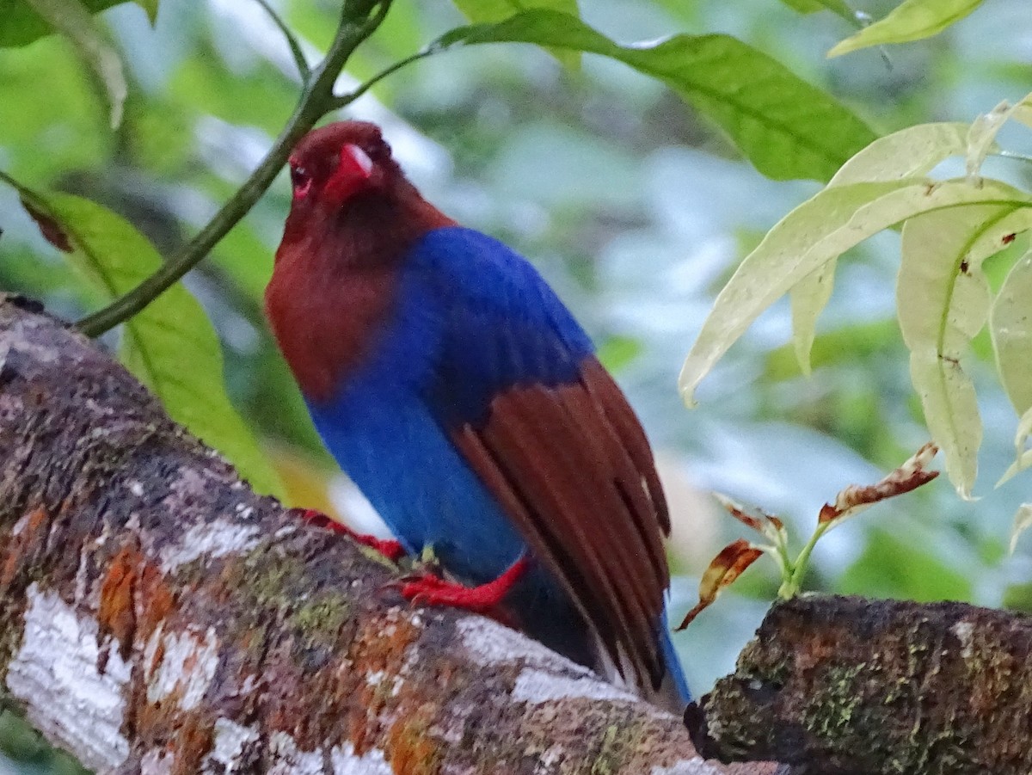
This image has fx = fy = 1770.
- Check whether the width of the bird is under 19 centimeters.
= yes
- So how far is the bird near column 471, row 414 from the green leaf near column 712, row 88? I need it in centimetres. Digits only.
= 13.8
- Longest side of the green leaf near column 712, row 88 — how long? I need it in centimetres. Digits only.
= 14.6
